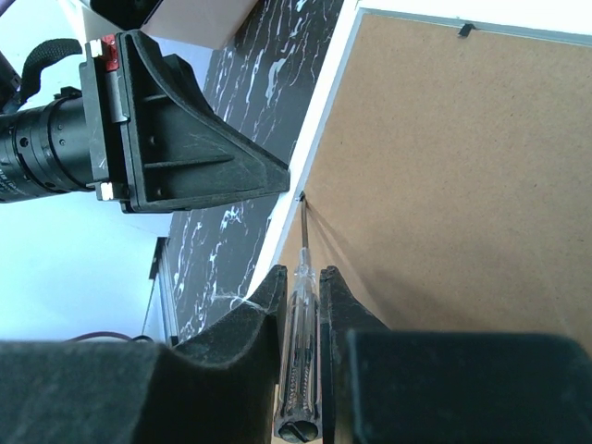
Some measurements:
Between the spot at pixel (590, 272) and the spot at pixel (147, 256), the object deeper in the scene is the spot at pixel (147, 256).
Between the spot at pixel (147, 256) and the spot at pixel (138, 158), the distance is 54.8 centimetres.
From where the picture was taken, the spot at pixel (19, 131) is about 24.9 centimetres away.
Of the spot at pixel (277, 348) and the spot at pixel (138, 158), nearest the camera position is the spot at pixel (277, 348).
The image puts the spot at pixel (552, 90) at a depth of 10.2 centimetres.
